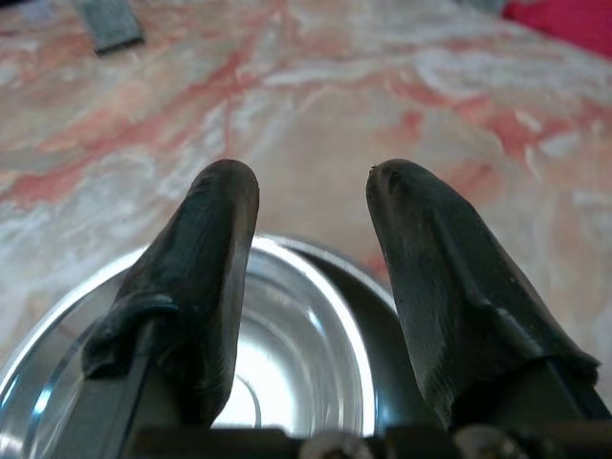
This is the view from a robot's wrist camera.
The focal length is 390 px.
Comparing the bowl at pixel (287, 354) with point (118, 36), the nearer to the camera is the bowl at pixel (287, 354).
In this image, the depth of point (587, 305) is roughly 20 centimetres.
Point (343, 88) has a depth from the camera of 34 centimetres.
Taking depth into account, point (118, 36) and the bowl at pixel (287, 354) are 44 centimetres apart.
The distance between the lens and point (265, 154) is 30 centimetres.
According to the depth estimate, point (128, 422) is 5 centimetres from the camera.
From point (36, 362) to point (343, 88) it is 30 centimetres.
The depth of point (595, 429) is 5 centimetres.
